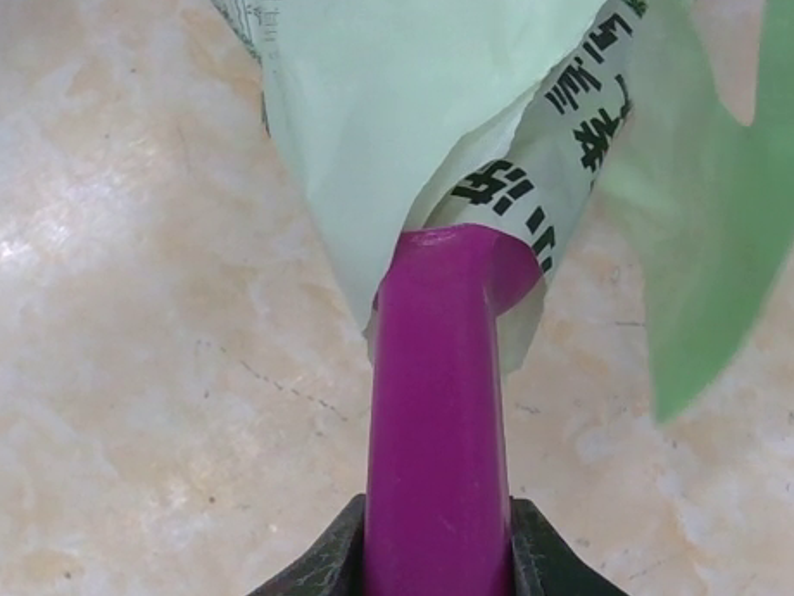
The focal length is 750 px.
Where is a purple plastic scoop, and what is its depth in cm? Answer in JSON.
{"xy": [466, 272], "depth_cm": 14.8}
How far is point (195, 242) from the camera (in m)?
0.30
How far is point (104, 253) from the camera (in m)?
0.30
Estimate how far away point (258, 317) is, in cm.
30.6
